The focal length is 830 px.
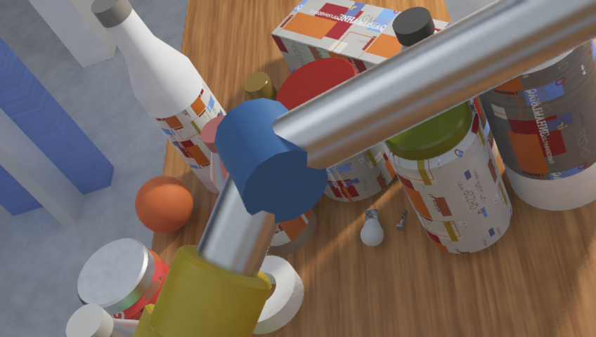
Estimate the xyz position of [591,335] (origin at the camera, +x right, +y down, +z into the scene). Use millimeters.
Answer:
(207, 118, 583)

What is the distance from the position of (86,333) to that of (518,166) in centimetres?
34.3

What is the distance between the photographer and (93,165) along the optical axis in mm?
2204

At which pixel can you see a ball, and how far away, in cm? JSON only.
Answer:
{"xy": [164, 204], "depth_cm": 78.8}

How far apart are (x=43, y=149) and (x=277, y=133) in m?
1.788

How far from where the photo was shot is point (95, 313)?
0.570 meters

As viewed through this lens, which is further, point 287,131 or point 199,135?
point 199,135

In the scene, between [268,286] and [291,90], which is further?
[291,90]

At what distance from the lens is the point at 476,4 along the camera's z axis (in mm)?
519

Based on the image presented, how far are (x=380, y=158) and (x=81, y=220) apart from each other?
1636mm

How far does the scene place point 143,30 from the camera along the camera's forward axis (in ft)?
2.348

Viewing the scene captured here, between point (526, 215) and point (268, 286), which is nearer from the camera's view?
point (268, 286)

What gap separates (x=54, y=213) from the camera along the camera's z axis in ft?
7.168

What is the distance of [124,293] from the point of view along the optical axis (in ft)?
2.056

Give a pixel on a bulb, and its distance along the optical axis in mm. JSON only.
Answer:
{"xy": [372, 229], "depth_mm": 701}

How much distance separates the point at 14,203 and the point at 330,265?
1.790 m

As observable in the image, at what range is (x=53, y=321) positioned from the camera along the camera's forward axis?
201.1 cm

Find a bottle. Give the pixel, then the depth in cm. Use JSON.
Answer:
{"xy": [164, 84], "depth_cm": 73.4}

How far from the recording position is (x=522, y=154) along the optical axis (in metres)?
0.622

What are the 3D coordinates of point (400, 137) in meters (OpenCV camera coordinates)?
(0.073, -0.022, 0.591)

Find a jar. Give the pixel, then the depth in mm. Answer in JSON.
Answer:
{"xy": [452, 180], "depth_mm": 598}
